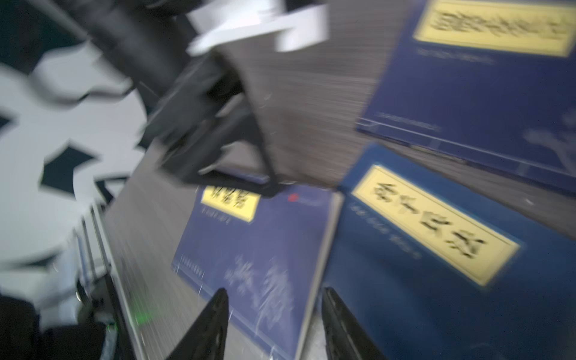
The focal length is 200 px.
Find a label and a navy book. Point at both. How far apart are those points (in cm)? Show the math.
Label: pixel (472, 248), depth ≈ 12.5 cm
Navy book: pixel (475, 96), depth ≈ 15.7 cm
Gap across the image ≈ 10.6 cm
Depth gap = 15.7 - 12.5 = 3.2 cm
Distance = √(gap across the image² + depth gap²) = √(10.6² + 3.2²) = 11.1 cm
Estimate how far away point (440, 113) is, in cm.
16.5
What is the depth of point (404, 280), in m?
0.136
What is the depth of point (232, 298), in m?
0.194
